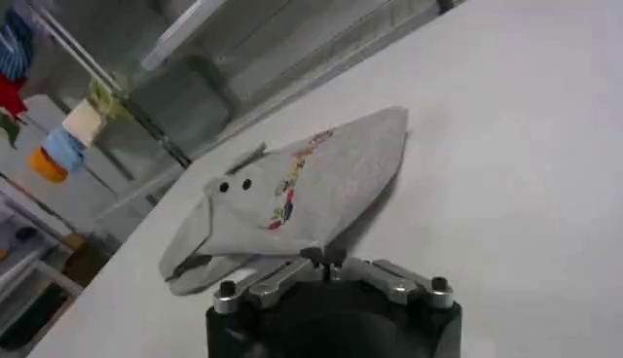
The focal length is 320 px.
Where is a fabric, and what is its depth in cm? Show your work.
Pixel: (83, 124)
Edge pixels: (72, 110), (96, 135)
Apparent size = sqrt((96 - 72)^2 + (135 - 110)^2) = 35 px
True size ≈ 14.7 cm
Distance = focal length * true size / apparent size = 320 * 14.7 / 35 = 134.4 cm
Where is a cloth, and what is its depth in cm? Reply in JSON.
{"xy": [290, 196], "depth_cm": 31.1}
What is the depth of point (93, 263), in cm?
262.4
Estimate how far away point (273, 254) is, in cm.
28.0
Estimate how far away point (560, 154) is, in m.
0.192
